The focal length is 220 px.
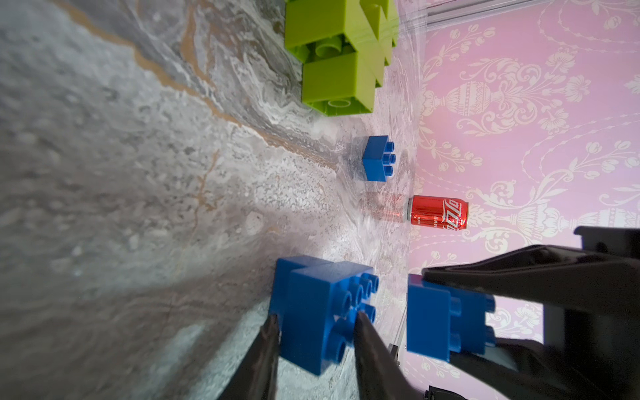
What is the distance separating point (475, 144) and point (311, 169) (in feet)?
2.018

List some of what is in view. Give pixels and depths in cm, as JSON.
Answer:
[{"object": "square blue brick", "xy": [429, 314], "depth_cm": 11.4}]

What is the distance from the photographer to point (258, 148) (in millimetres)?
99

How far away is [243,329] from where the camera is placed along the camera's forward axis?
0.100 m

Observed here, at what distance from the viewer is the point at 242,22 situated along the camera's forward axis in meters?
0.087

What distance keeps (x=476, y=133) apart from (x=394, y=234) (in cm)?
38.9

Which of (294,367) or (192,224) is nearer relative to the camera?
(192,224)

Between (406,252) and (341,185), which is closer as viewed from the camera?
(341,185)

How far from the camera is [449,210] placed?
471 mm

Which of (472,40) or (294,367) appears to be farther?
(472,40)

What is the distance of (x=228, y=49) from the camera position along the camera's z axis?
0.082m

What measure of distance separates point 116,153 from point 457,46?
2.504 ft

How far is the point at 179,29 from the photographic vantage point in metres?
0.067

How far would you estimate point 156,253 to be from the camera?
0.067 m

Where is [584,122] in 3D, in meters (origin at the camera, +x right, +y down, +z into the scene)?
(0.578, -0.149, 0.486)

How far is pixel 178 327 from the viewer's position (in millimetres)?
74

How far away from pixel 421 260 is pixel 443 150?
0.301 meters

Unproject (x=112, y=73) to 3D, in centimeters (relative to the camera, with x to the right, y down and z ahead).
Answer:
(-5.0, -2.8, 5.5)
